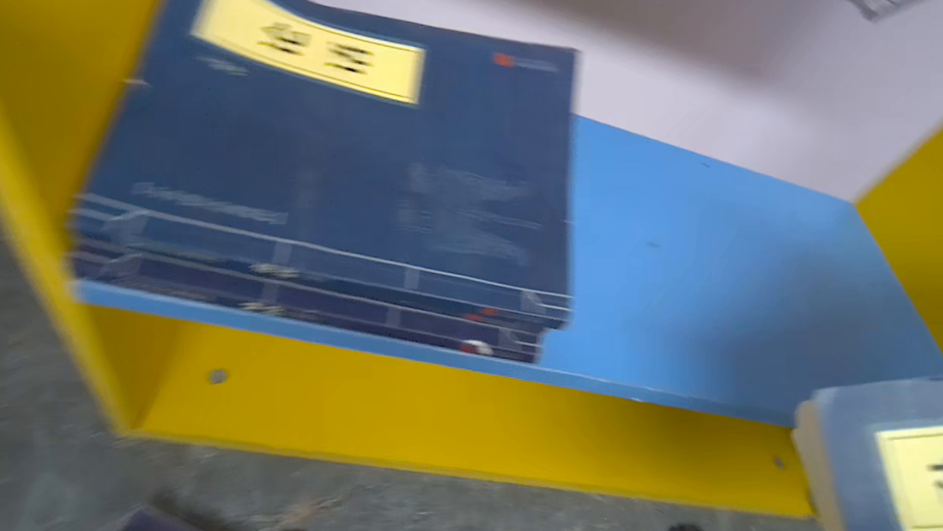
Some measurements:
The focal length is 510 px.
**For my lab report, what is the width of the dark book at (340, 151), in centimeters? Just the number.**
18.4

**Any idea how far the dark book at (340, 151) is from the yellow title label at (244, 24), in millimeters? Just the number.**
70

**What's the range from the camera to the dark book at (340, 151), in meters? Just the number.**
0.216

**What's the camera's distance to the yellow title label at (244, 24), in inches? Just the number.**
8.8

